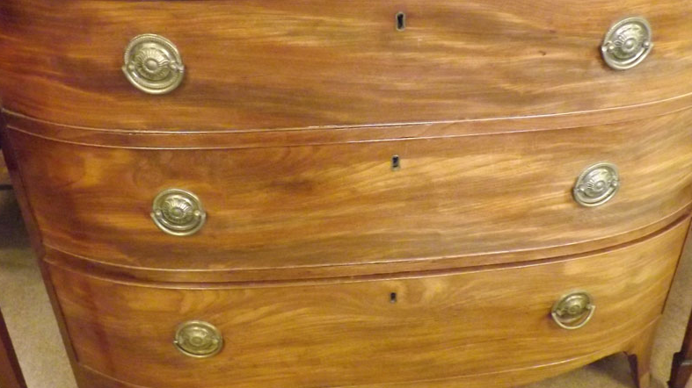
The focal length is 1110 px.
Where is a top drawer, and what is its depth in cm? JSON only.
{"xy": [360, 53], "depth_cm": 139.3}
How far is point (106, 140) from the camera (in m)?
1.444
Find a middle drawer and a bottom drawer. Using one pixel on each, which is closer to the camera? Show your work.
Middle drawer: pixel (364, 196), depth ≈ 151.5 cm
Bottom drawer: pixel (366, 329), depth ≈ 166.9 cm
Comparison: 151.5 < 166.9
Closer: middle drawer
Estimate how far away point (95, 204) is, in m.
1.514
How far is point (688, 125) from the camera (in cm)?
155.6
